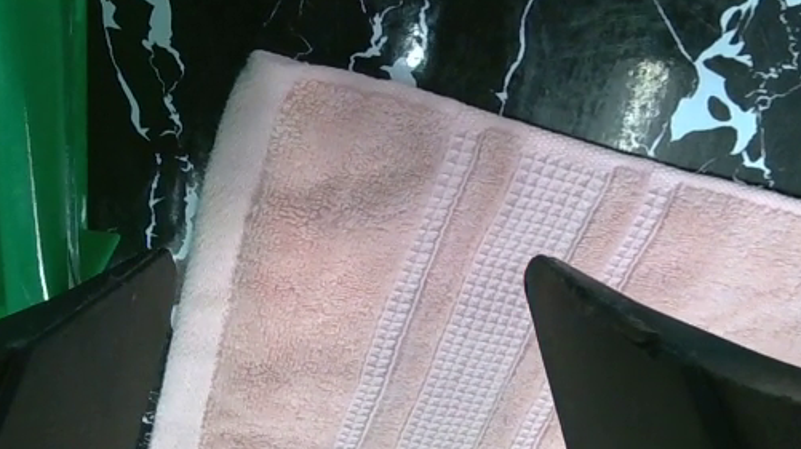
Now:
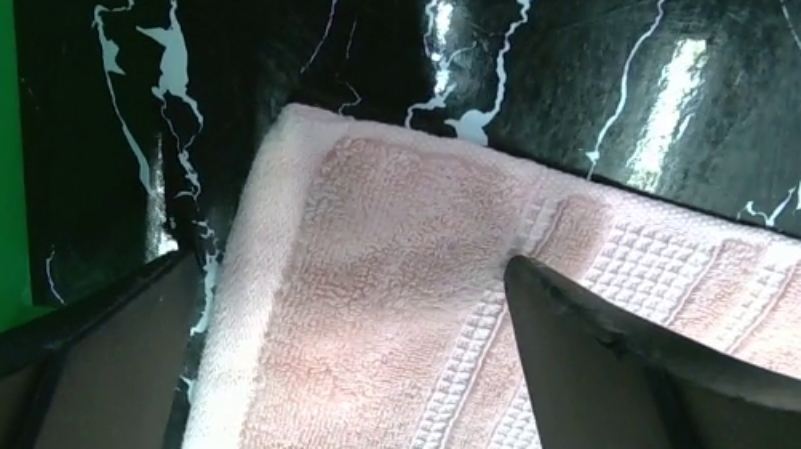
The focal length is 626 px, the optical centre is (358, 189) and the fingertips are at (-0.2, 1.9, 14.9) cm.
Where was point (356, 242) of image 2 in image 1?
[312, 169]
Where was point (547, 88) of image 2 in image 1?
[461, 39]
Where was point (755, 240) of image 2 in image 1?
[640, 167]
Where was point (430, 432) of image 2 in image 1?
[382, 349]
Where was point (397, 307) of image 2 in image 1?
[348, 227]
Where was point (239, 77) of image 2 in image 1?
[213, 31]
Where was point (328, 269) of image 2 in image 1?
[290, 193]
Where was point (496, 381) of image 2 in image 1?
[436, 298]
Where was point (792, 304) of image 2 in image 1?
[674, 222]
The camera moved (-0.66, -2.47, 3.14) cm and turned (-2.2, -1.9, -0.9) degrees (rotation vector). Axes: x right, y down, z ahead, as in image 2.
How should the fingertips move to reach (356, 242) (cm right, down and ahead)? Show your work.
Same point in image 1: (312, 169)
Lens distortion: small
With the camera's turn undone = (312, 169) rotated by (2.2, 1.9, 0.9) degrees = (333, 144)
Shift in y = 144 − 242 = -98 px
Pixels from centre = 144 − 189 = -45 px
Depth = (focal length × move down − pixels from centre × move ahead) ÷ shift = (626 × (-2.47) − (-45) × 3.14) ÷ (-98) = (-1546.22 − (-141.3)) ÷ (-98) = -1404.92 ÷ (-98) = 14.3 cm
Right of the camera = (x − centre x) × depth ÷ focal length = (356 − 358) × 14.3 ÷ 626 = 0.0 cm
Down from the camera = (y − centre y) × depth ÷ focal length = (242 − 189) × 14.3 ÷ 626 = 1.2 cm
Offset = (right, down, depth) − fingertips = (0.0, 1.2, 14.3) − (-0.2, 1.9, 14.9) = (0.2, -0.7, -0.6) cm
Between the fingers? yes
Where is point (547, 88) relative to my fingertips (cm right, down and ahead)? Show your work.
Same point in image 1: (461, 39)
Lens distortion: small
With the camera's turn undone = (461, 39) rotated by (2.2, 1.9, 0.9) degrees = (486, 14)
Shift in y = 14 − 88 = -74 px
Pixels from centre = 14 − 189 = -175 px
Depth = (focal length × move down − pixels from centre × move ahead) ÷ shift = (626 × (-2.47) − (-175) × 3.14) ÷ (-74) = (-1546.22 − (-549.5)) ÷ (-74) = -996.72 ÷ (-74) = 13.5 cm
Right of the camera = (x − centre x) × depth ÷ focal length = (547 − 358) × 13.5 ÷ 626 = 4.1 cm
Down from the camera = (y − centre y) × depth ÷ focal length = (88 − 189) × 13.5 ÷ 626 = -2.2 cm
Offset = (right, down, depth) − fingertips = (4.1, -2.2, 13.5) − (-0.2, 1.9, 14.9) = (4.3, -4.1, -1.4) cm
Between the fingers? no
